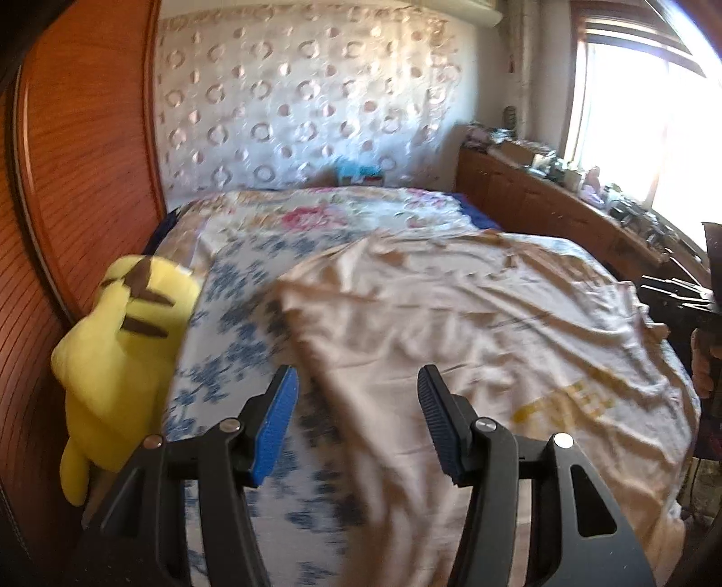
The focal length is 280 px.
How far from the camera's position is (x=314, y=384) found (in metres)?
0.195

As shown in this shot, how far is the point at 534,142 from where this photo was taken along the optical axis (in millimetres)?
1557

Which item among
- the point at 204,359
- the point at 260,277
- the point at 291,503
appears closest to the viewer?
the point at 291,503

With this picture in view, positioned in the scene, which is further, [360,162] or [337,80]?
[360,162]

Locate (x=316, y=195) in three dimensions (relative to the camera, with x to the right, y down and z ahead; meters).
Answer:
(-0.197, -0.482, 1.216)

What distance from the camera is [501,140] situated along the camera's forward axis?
1.569m

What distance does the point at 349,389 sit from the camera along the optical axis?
0.612ft

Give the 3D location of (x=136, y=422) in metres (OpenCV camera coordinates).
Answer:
(-0.260, 0.143, 0.221)

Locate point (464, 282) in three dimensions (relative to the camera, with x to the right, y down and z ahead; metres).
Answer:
(0.121, -0.020, 0.302)

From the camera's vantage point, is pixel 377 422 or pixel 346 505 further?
pixel 377 422

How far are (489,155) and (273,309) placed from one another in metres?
2.063

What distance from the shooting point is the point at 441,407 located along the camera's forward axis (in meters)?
0.085

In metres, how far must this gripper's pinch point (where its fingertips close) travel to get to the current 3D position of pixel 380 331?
0.104

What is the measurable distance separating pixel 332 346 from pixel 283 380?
11.5cm

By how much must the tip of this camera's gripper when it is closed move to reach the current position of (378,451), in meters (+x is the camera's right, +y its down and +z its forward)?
(0.013, 0.060, 0.024)

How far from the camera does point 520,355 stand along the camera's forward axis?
220 millimetres

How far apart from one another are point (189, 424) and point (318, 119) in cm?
198.7

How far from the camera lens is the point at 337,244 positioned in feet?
1.154

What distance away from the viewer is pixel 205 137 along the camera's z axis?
4.778 feet

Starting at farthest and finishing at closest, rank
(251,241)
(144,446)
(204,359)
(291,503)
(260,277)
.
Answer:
(251,241)
(260,277)
(204,359)
(291,503)
(144,446)

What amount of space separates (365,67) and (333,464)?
213.0 centimetres

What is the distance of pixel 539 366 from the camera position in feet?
0.686

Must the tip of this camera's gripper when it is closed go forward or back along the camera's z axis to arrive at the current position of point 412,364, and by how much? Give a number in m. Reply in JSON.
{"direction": "forward", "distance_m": 0.078}

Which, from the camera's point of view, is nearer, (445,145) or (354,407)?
(354,407)

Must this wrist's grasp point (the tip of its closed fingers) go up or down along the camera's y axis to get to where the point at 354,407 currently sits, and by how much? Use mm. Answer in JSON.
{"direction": "down", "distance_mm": 37}

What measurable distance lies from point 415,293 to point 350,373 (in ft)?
0.391

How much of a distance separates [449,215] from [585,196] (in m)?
0.903
